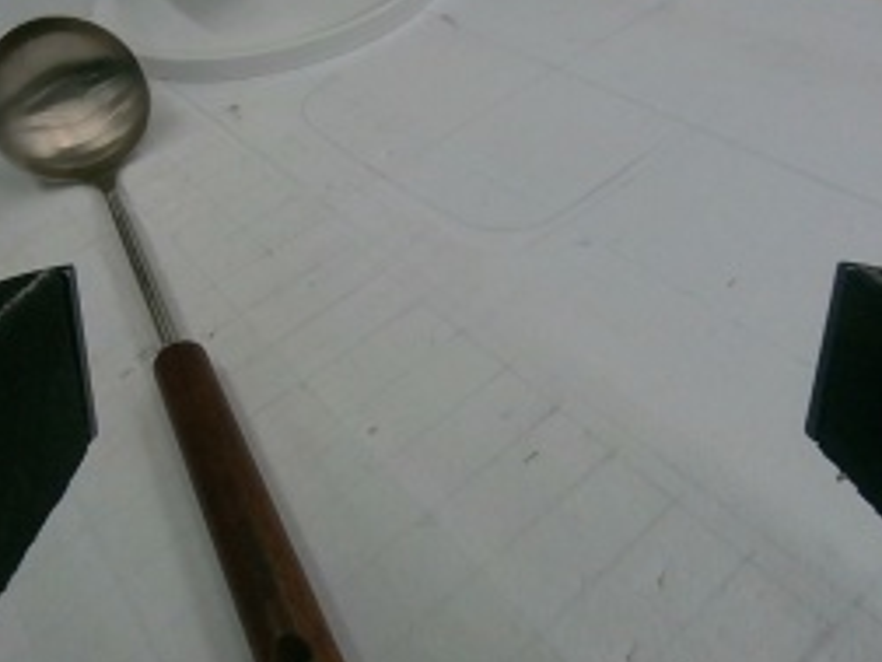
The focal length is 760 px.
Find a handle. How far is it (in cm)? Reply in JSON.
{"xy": [288, 632], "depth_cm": 16.2}
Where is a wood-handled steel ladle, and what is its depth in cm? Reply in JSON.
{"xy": [61, 82], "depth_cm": 32.2}
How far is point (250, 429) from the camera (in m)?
0.224
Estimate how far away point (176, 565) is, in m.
0.196
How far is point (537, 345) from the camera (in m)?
0.229
